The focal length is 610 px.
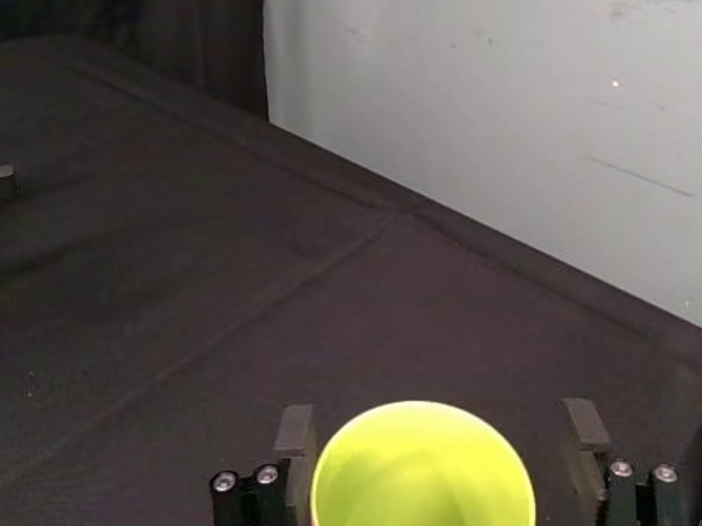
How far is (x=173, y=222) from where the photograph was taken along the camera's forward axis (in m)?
0.46

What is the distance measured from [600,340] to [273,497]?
0.28 m

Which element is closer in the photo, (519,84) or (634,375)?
(634,375)

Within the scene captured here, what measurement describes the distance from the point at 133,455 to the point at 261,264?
15.6 centimetres

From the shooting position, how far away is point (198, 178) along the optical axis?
514mm

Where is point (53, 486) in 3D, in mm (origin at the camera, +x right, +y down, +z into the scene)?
(-136, 102, 294)

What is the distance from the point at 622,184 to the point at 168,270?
1.570 ft

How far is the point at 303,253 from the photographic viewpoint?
435mm

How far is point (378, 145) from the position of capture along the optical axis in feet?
2.90

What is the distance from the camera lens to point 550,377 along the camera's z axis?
1.130ft

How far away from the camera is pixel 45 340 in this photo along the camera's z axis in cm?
36.8

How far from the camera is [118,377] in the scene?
1.134 feet

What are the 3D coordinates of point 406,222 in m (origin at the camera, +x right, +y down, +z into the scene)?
(0.043, -0.031, 0.465)

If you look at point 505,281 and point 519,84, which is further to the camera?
point 519,84

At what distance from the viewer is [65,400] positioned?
333 millimetres

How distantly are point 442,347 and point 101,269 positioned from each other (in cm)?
23.2

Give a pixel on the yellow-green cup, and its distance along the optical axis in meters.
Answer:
(420, 478), 0.210 meters

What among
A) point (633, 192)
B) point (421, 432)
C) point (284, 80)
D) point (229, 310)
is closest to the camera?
point (421, 432)
